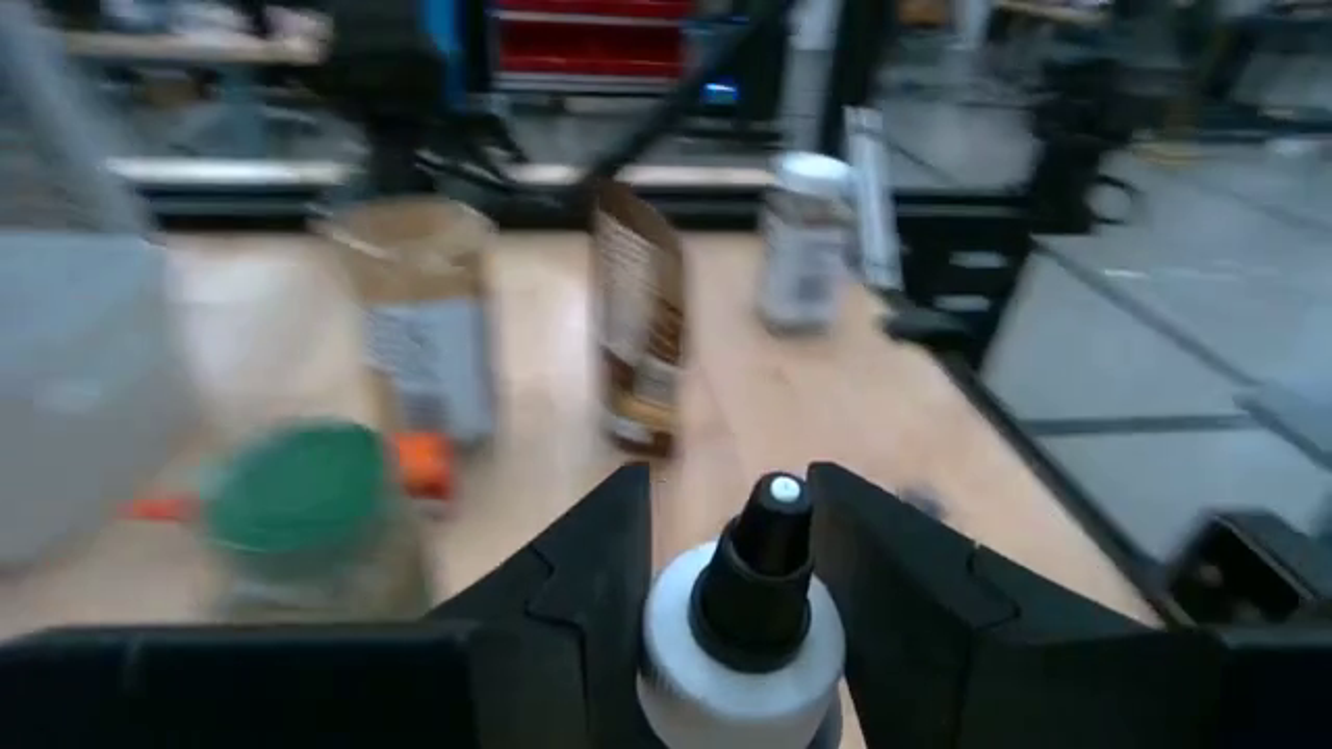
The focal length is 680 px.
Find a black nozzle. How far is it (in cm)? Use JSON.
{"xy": [754, 593], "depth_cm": 7.5}
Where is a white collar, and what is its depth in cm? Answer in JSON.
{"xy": [723, 702], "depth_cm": 7.8}
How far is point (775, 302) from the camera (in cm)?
43.6
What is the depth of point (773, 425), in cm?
36.4
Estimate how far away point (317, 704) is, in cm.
3.5
